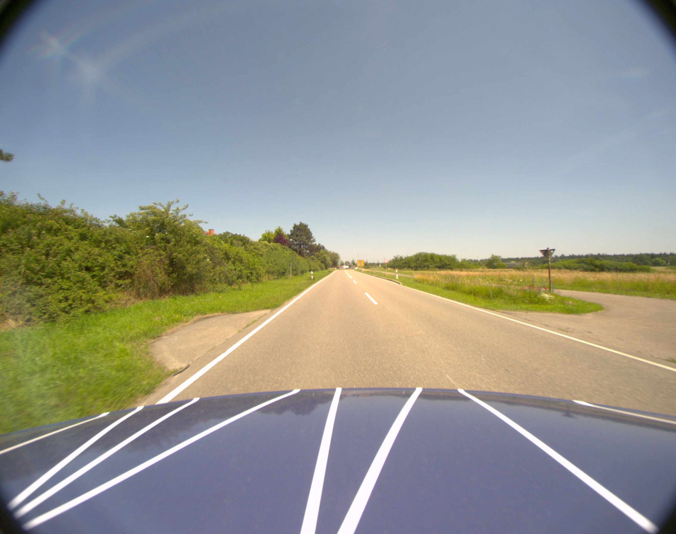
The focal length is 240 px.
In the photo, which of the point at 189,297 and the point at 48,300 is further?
the point at 189,297

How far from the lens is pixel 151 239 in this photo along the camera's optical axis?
11178mm

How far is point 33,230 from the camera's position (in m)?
7.39

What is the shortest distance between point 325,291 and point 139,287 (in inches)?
373

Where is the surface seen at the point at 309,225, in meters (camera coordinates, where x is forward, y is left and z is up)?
(62.32, 7.91, 11.64)

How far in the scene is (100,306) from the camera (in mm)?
7323

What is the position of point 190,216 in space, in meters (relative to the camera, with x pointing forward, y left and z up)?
(12.26, 7.68, 2.74)

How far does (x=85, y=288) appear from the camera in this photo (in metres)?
7.25

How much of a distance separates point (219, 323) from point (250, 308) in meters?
1.74

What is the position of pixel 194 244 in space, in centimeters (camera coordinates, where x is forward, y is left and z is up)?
(1292, 790, 136)

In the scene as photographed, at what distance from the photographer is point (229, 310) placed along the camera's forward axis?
9107 millimetres

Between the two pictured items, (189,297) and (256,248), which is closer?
(189,297)

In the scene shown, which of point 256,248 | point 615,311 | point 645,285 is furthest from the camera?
point 256,248

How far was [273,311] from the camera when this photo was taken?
895cm

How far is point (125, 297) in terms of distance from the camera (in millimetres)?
9487

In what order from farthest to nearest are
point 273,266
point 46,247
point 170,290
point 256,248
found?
1. point 256,248
2. point 273,266
3. point 170,290
4. point 46,247

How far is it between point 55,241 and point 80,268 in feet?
4.63

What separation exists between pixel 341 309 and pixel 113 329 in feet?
21.9

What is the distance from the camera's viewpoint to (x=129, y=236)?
9755mm

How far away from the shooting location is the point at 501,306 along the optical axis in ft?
32.5

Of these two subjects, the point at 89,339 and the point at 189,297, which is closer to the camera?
the point at 89,339

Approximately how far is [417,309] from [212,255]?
13.6m

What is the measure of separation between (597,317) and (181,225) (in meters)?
17.9
